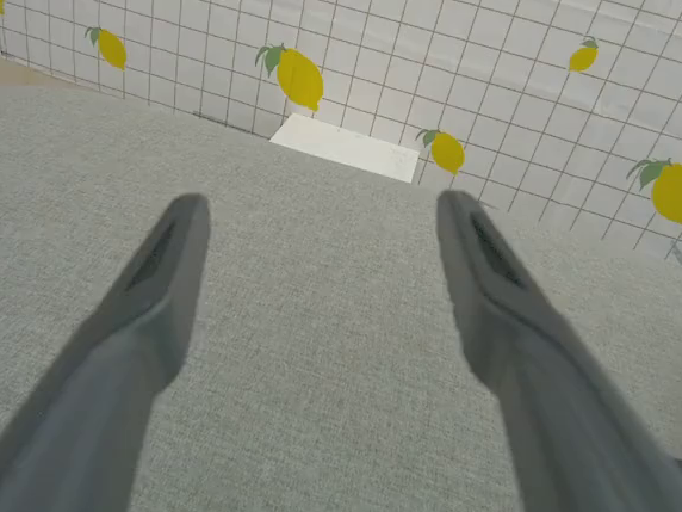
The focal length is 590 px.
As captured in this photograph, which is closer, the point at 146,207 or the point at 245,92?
the point at 146,207

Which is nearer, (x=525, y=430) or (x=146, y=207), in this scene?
(x=525, y=430)

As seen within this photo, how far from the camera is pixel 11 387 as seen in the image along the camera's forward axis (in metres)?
0.224

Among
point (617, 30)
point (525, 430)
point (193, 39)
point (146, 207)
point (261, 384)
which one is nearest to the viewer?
point (525, 430)

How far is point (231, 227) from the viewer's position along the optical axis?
0.327m

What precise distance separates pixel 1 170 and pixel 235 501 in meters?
0.246

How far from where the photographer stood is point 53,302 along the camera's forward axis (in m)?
0.261

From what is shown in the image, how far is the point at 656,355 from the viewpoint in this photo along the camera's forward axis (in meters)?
0.321

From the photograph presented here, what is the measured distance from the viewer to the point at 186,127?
41.8cm

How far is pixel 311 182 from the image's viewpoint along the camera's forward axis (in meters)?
0.394

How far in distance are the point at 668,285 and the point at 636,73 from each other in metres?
0.536

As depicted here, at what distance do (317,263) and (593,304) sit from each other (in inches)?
6.25

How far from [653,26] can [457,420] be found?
729 mm

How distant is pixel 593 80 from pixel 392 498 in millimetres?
764

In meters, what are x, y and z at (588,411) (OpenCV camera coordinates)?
(0.028, 0.017, 0.071)

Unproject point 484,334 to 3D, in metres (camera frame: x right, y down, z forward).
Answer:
(0.021, 0.011, 0.090)

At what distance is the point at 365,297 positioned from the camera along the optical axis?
11.98 inches

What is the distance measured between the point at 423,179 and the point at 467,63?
0.207m

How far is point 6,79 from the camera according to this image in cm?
103.3

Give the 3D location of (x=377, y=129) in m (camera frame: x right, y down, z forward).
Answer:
(0.059, -0.207, 0.941)

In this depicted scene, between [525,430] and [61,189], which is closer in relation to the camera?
[525,430]

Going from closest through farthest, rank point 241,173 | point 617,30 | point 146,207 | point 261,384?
point 261,384 → point 146,207 → point 241,173 → point 617,30

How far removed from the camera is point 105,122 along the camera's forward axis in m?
0.403
